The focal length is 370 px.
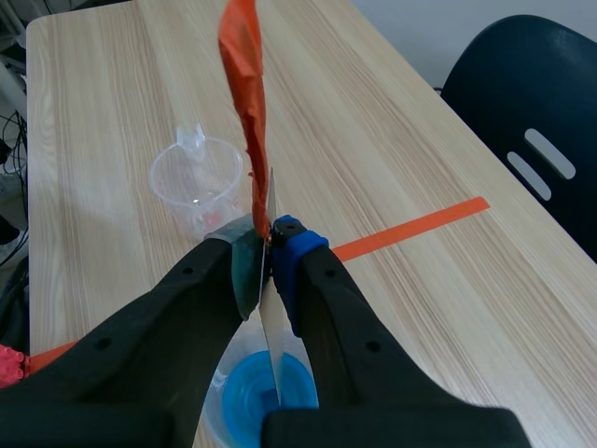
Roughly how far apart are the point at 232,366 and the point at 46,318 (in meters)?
0.208

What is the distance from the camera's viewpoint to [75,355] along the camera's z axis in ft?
0.200

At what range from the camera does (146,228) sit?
17.31 inches

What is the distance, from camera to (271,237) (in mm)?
115

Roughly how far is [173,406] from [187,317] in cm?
1.8

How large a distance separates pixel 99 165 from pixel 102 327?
499 mm

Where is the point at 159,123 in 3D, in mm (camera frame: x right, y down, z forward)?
(-215, -146, 538)

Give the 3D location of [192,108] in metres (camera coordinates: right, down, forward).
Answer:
(-0.171, -0.173, 0.556)

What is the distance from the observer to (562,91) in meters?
0.549

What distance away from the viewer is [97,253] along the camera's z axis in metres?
0.421

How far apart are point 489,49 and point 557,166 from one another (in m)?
0.227

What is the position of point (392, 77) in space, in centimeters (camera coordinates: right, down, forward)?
(14.4, -23.7, 59.8)

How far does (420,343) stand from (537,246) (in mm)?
192

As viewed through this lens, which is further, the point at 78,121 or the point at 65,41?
the point at 65,41

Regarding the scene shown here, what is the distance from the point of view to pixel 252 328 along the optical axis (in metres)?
0.373

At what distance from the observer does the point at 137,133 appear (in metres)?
0.528

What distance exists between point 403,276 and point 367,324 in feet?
1.146

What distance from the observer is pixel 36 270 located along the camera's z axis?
409 millimetres

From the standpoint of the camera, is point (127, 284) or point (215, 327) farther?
point (127, 284)

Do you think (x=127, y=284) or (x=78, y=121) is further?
(x=78, y=121)

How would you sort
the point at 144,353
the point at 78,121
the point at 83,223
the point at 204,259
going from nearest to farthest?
the point at 144,353 → the point at 204,259 → the point at 83,223 → the point at 78,121

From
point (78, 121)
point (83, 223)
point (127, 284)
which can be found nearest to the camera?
point (127, 284)

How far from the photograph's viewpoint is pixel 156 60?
2.044 feet
